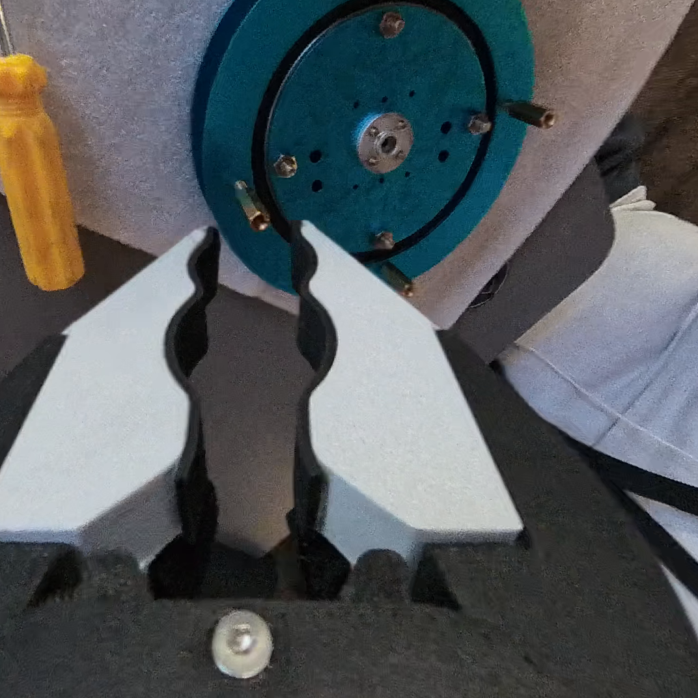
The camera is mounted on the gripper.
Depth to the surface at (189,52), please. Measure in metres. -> About 0.144 metres.
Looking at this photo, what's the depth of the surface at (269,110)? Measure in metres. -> About 0.146 metres.
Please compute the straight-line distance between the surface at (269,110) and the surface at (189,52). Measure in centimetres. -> About 3.2 centimetres.
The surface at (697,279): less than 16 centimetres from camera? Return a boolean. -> False
